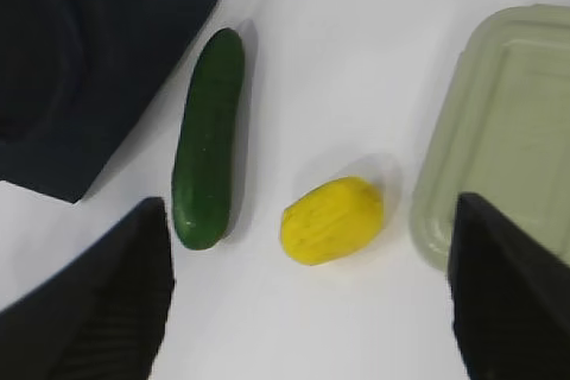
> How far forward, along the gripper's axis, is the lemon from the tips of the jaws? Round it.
0.19 m
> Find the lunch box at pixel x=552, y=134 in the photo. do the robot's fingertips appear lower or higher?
Lower
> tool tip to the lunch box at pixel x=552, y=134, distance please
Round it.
0.18 m
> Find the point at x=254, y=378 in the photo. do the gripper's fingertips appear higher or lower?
Higher
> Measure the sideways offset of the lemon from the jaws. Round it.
Right by 0.02 m
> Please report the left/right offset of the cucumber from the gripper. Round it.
Left by 0.07 m
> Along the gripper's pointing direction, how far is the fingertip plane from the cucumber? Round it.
0.29 m
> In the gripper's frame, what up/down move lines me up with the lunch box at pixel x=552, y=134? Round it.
Down by 0.05 m
